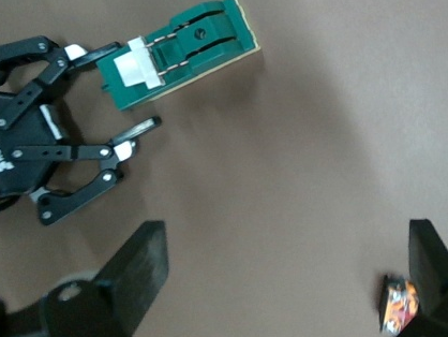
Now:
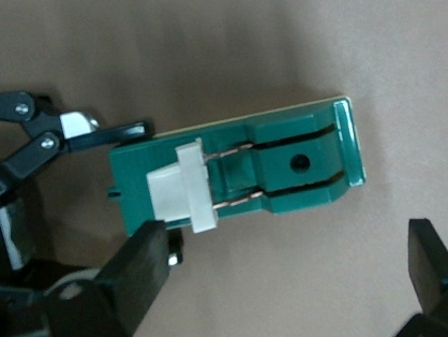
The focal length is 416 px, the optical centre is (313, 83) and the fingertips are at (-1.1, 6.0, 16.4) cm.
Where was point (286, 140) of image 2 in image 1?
[189, 21]
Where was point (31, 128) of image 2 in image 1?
[49, 57]
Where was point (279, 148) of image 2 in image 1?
[186, 28]
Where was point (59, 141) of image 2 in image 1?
[67, 62]
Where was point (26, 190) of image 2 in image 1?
[59, 104]
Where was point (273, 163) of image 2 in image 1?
[185, 38]
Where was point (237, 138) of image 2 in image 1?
[167, 34]
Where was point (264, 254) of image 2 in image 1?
[212, 116]
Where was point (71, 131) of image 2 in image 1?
[73, 55]
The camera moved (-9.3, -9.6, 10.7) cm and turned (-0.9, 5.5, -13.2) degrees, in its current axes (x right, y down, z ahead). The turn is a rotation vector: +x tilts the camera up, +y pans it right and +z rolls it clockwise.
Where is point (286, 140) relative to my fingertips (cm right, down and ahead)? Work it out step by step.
In image 1: (189, 21)
Lens distortion: small
Corrected for the turn = (189, 21) rotated by (0.9, -5.5, 13.2) degrees = (163, -20)
Parallax in y = -20 − 140 = -160 px
Pixels from centre = -20 − 83 = -103 px
Depth = (focal length × move down − pixels from centre × move ahead) / parallax = (416 × (-9.6) − (-103) × 10.7) / (-160) = (-3993.6 − (-1102.1)) / (-160) = -2891.5 / (-160) = 18.1 cm
Right of the camera = (x − centre x) × depth / focal length = (286 − 313) × 18.1 / 416 = -1.2 cm
Down from the camera = (y − centre y) × depth / focal length = (140 − 83) × 18.1 / 416 = 2.5 cm
Offset = (right, down, depth) − fingertips = (-1.2, 2.5, 18.1) − (-1.1, 6.0, 16.4) = (-0.1, -3.5, 1.7) cm
If I closed now, would that point be between the fingertips? no
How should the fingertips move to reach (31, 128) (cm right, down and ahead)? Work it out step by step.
In image 1: (49, 57)
Lens distortion: small
Corrected for the turn = (49, 57) rotated by (0.9, -5.5, 13.2) degrees = (4, -20)
Parallax in y = -20 − 128 = -148 px
Pixels from centre = -20 − 83 = -103 px
Depth = (focal length × move down − pixels from centre × move ahead) / parallax = (416 × (-9.6) − (-103) × 10.7) / (-148) = (-3993.6 − (-1102.1)) / (-148) = -2891.5 / (-148) = 19.5 cm
Right of the camera ≈ -13.4 cm
Down from the camera ≈ 2.1 cm
Offset = (right, down, depth) − fingertips = (-13.4, 2.1, 19.5) − (-1.1, 6.0, 16.4) = (-12.3, -3.9, 3.1) cm
If I closed now, would that point be between the fingertips? no
